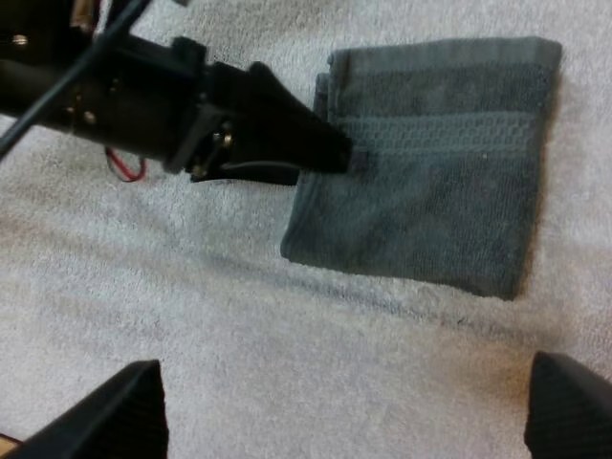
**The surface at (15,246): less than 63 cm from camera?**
yes

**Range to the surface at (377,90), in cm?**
about 37.6 cm

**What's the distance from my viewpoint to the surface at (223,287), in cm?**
about 40.4 cm

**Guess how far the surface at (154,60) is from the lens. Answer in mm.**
about 283 mm

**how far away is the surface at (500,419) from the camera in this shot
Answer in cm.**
about 32.8 cm

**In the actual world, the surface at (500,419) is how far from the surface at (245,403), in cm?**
about 15.9 cm

